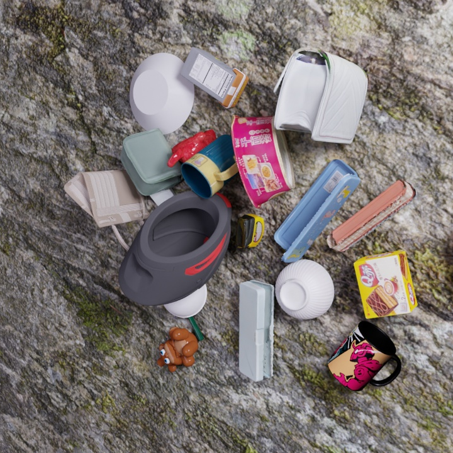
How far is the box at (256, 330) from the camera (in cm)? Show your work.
Endpoints: (256, 280), (256, 381)
True size ≈ 20.5 cm
Size in the image = 381 - 280 = 101 px
Focal length ≈ 580 px
Distance = focal length · true size / size in the image = 580 · 20.5 / 101 = 117.7 cm
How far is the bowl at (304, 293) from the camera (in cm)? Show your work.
Endpoints: (304, 259), (304, 320)
True size ≈ 11.7 cm
Size in the image = 320 - 259 = 61 px
Distance = focal length · true size / size in the image = 580 · 11.7 / 61 = 111.2 cm
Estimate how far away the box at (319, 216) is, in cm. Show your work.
Endpoints: (352, 168), (282, 260)
True size ≈ 21.5 cm
Size in the image = √((352 - 282)² + (260 - 168)²) = 116 px
Distance = focal length · true size / size in the image = 580 · 21.5 / 116 = 107.5 cm
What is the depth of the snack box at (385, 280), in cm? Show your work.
Endpoints: (378, 254), (392, 315)
True size ≈ 11.1 cm
Size in the image = √((392 - 378)² + (315 - 254)²) = 63 px
Distance = focal length · true size / size in the image = 580 · 11.1 / 63 = 102.2 cm
